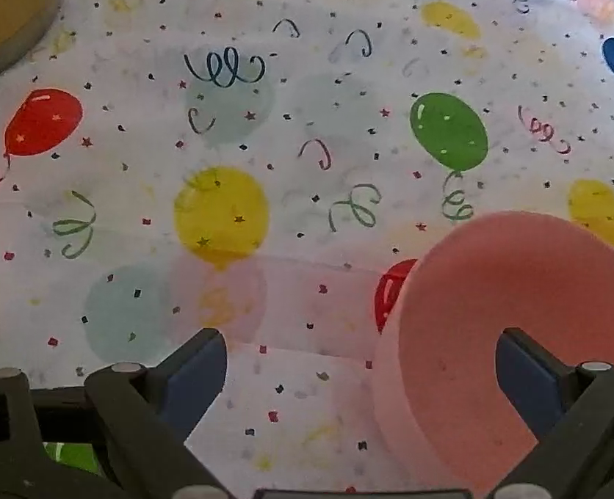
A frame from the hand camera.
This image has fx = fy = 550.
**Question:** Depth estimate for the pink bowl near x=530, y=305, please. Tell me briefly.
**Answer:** Around 206 millimetres.

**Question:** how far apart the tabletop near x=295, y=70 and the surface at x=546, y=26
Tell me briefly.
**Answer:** ~192 millimetres

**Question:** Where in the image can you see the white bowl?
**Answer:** I don't see the white bowl anywhere in the frame.

